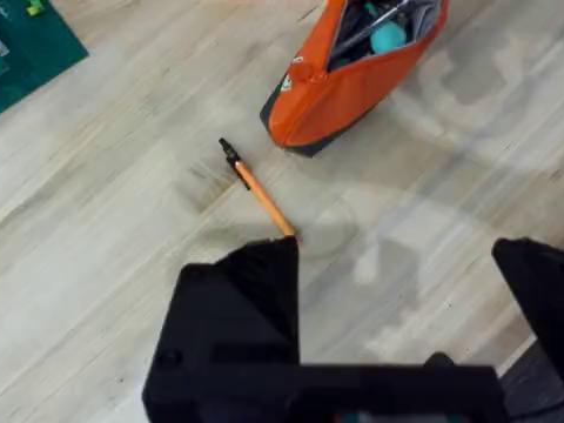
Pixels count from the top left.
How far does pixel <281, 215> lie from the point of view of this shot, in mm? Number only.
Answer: 470
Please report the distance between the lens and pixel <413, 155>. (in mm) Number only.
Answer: 485
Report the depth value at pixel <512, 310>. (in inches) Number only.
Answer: 18.4
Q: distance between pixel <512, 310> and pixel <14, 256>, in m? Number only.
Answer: 0.544
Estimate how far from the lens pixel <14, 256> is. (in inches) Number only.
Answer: 18.2
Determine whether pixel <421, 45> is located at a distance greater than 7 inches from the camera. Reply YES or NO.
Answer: YES
